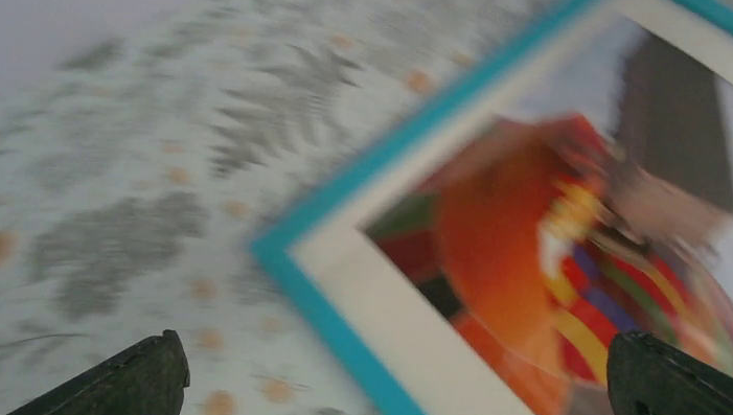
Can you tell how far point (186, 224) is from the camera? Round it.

About 34 centimeters.

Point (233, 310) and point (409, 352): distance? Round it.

About 12 centimeters.

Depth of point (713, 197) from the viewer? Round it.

About 32 centimeters.

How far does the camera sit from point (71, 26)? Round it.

About 40 centimeters.

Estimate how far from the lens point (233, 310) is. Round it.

About 31 centimeters.

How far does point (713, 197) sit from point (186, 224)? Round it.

About 39 centimeters.

